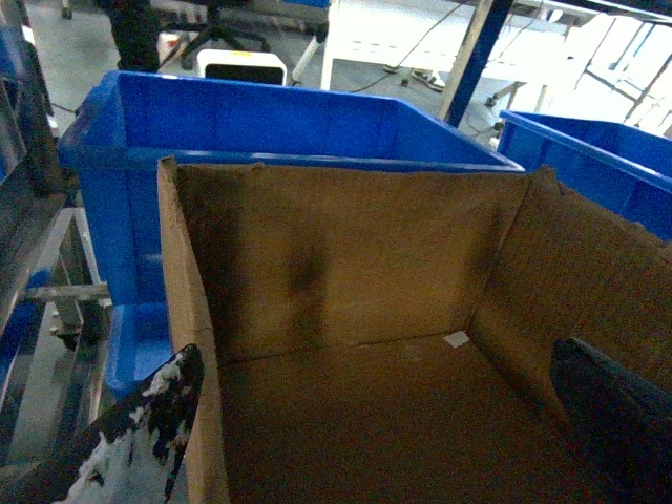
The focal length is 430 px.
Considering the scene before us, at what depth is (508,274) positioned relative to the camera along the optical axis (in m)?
0.41

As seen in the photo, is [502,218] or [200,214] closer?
[200,214]

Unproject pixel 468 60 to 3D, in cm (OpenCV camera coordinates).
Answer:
(20.7, -33.6, 69.4)

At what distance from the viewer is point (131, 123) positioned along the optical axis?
60.3 centimetres

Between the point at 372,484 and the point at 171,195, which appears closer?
the point at 171,195

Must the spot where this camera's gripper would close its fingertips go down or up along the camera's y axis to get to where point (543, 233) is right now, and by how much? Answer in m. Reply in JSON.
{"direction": "up", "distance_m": 0.048}

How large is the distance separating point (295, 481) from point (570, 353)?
11.04 inches

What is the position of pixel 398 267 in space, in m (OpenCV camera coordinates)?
(0.050, 0.005, 0.389)

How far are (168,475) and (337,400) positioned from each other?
0.31 metres

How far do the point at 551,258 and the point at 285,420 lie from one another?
0.27 m

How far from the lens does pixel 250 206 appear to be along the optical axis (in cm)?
30.3

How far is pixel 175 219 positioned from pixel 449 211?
242mm

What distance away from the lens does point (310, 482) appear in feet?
1.04

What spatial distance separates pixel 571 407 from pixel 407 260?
0.30m

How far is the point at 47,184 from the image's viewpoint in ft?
2.13

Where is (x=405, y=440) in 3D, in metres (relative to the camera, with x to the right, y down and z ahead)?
(0.053, 0.153, 0.358)

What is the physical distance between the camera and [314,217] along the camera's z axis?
12.94 inches

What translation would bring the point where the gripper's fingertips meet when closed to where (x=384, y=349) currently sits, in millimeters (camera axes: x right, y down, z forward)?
(33, 67, 333)

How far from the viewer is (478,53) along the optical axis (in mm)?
687

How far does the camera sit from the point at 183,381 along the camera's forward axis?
0.09m

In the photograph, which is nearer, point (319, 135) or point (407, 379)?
point (407, 379)

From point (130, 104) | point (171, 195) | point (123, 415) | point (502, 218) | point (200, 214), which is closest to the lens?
point (123, 415)

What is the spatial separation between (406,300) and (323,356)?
0.323 ft

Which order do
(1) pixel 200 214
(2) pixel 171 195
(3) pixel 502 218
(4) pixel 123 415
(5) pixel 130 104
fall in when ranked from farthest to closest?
1. (5) pixel 130 104
2. (3) pixel 502 218
3. (1) pixel 200 214
4. (2) pixel 171 195
5. (4) pixel 123 415

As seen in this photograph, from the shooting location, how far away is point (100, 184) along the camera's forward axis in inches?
13.87

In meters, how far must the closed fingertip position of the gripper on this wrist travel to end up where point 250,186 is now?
0.22

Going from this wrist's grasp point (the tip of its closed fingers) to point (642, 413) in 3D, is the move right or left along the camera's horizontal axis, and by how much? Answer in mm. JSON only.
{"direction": "right", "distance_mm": 44}
